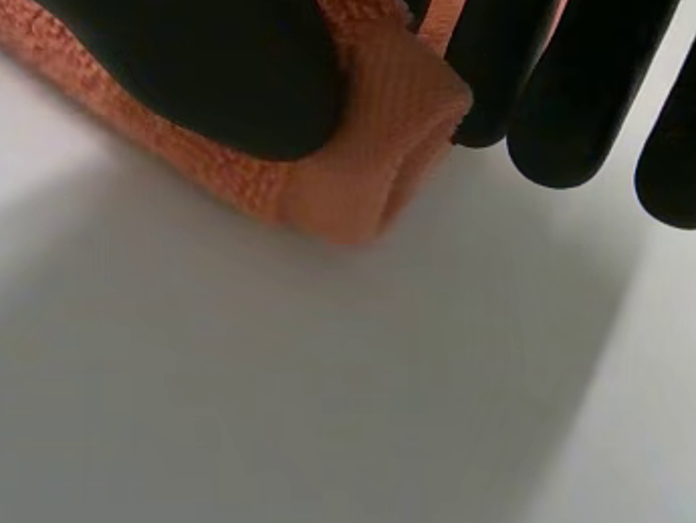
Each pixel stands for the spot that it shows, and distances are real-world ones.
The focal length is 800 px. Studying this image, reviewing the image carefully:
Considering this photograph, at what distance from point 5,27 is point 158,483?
77mm

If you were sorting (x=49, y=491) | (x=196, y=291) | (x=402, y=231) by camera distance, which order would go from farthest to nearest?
(x=402, y=231)
(x=196, y=291)
(x=49, y=491)

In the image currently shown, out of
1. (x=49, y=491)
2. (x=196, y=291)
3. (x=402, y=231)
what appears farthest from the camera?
(x=402, y=231)

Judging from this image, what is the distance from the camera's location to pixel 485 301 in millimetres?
143

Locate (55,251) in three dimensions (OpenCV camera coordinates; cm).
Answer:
(-3.9, -0.2, 11.4)

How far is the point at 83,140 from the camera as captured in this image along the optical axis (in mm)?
127

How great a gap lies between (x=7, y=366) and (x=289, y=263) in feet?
0.143

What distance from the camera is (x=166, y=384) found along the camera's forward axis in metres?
0.110

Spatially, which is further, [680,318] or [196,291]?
[680,318]

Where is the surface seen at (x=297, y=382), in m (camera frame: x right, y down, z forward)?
(-0.007, 0.017, 0.118)

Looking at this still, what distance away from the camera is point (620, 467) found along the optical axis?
0.437ft

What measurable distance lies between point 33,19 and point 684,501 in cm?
13.4

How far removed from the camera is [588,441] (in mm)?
134

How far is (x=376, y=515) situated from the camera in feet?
0.365

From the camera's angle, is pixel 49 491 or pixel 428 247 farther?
pixel 428 247

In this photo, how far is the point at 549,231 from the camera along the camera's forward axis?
165 mm

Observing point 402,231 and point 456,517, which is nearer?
point 456,517

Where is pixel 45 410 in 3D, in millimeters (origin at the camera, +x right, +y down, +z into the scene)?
(-36, 18, 103)

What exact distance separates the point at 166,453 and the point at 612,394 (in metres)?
0.080

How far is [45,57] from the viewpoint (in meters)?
0.130

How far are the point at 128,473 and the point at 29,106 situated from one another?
0.197 ft

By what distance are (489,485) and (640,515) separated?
2.9cm

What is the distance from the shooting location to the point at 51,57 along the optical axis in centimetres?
13.0
